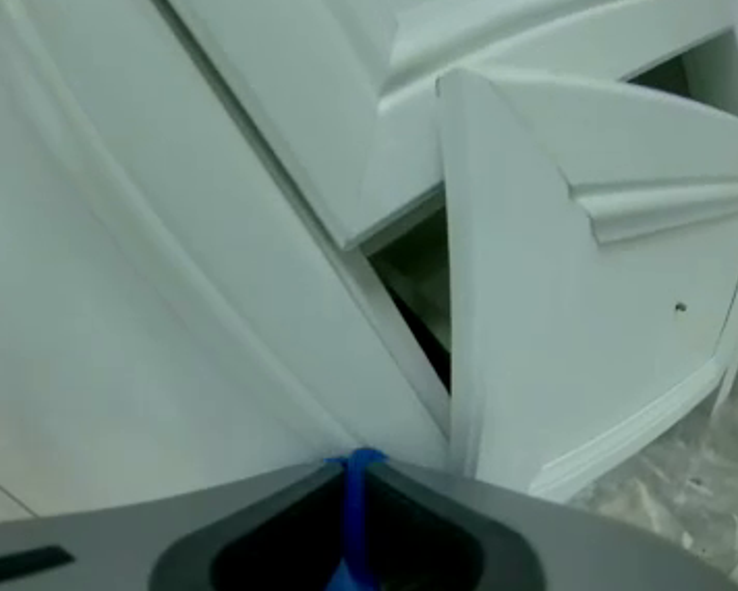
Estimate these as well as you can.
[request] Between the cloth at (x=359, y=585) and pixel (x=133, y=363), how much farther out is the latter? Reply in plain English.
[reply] Looks like 22 mm.
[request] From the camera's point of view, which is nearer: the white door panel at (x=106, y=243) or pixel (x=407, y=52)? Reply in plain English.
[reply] Pixel (x=407, y=52) sits closer.
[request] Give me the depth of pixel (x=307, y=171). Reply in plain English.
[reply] The depth is 98 mm.
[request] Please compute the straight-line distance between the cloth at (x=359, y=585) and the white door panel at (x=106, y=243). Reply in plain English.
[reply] That's roughly 164 mm.
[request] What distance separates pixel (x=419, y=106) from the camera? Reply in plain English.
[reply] Roughly 82 mm from the viewpoint.
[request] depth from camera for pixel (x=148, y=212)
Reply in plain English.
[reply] 98 mm or so.
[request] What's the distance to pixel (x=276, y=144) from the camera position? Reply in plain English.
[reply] It's roughly 97 mm from the lens.
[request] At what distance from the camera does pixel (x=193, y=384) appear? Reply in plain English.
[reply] Roughly 100 mm from the viewpoint.
